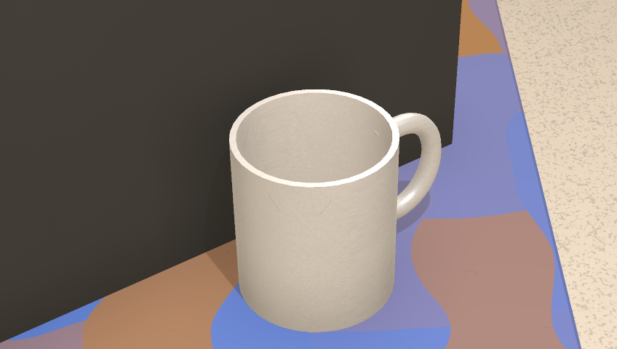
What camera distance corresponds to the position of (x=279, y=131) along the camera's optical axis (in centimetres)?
57.3

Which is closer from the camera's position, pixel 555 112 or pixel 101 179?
pixel 101 179

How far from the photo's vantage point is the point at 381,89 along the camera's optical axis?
62.0 centimetres

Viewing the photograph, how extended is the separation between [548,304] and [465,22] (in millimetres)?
271

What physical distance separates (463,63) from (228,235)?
21.9cm

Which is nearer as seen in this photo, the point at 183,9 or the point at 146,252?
the point at 183,9

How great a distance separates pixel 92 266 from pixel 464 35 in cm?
32.0

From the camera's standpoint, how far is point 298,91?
0.566 meters

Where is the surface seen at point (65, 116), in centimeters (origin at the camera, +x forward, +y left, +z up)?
(51.3, 10.4, 2.5)

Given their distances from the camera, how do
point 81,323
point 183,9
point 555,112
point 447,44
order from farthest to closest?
point 555,112 → point 447,44 → point 81,323 → point 183,9

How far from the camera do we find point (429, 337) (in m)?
0.554

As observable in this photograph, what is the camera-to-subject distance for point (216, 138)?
570 mm

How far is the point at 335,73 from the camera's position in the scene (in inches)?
23.42

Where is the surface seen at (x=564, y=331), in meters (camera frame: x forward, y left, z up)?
(0.556, -0.119, -0.073)

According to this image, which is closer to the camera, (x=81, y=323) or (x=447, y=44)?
(x=81, y=323)

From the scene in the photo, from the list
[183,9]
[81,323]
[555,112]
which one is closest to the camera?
[183,9]

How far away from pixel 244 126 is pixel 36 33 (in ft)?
0.363

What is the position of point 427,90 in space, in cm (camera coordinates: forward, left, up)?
(64.2, -6.4, 4.5)

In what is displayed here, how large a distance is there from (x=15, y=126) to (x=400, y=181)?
229mm

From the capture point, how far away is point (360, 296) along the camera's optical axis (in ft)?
1.812

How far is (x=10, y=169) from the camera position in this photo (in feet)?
1.674

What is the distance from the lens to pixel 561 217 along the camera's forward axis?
68.02 inches

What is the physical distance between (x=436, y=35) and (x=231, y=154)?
0.152 m
